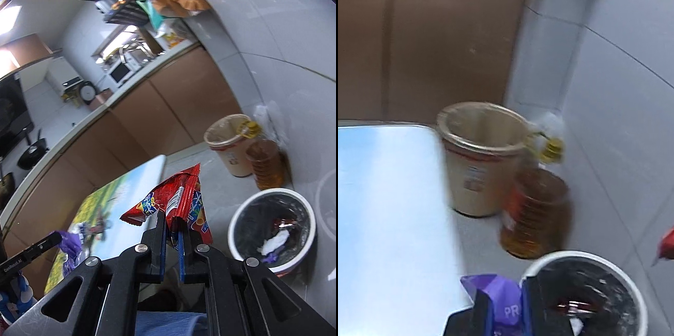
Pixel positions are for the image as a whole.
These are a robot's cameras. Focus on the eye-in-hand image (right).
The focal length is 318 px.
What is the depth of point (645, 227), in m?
0.565
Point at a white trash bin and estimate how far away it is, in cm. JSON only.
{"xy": [637, 304], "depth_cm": 54.0}
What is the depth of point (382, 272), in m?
0.273
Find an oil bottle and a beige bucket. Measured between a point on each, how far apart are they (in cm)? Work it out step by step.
Oil bottle: pixel (537, 211), depth ≈ 79.4 cm
Beige bucket: pixel (478, 168), depth ≈ 83.9 cm
Gap in the image plane ≈ 18.9 cm
Depth gap = 83.9 − 79.4 = 4.5 cm
Total distance = √(gap in the image plane² + depth gap²) = √(18.9² + 4.5²) = 19.4 cm
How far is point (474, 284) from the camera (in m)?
0.126
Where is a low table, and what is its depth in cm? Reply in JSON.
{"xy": [368, 215], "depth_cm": 31.8}
